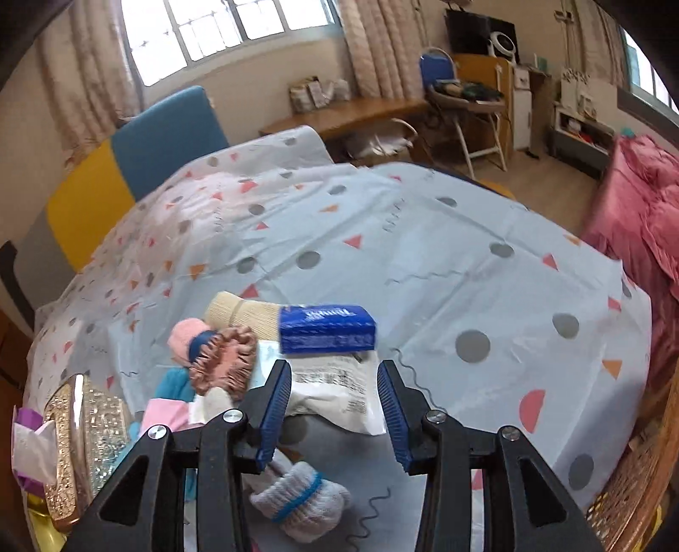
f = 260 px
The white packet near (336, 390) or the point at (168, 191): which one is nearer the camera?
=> the white packet near (336, 390)
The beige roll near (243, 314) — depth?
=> about 25.9 cm
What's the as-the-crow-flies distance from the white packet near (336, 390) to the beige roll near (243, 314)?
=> about 13.4 cm
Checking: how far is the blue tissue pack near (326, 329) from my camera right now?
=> about 19.1 cm
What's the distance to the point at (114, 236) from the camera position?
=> about 62.8 cm
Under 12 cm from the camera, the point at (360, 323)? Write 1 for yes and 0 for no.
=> 0
